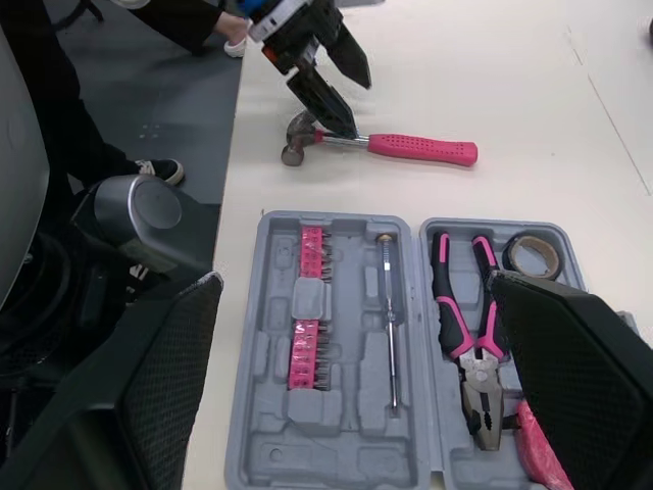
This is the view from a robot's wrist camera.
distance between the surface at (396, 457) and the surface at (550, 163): 0.301 metres
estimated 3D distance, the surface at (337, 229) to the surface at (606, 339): 0.265 metres
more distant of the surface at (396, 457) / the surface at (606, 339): The surface at (396, 457)
